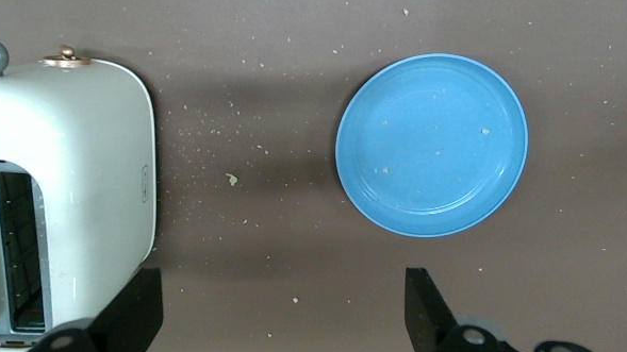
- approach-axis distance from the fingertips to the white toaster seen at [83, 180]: 132 mm
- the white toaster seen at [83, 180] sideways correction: 154 mm left
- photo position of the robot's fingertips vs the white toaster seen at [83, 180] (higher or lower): lower
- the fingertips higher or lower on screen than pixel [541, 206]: lower
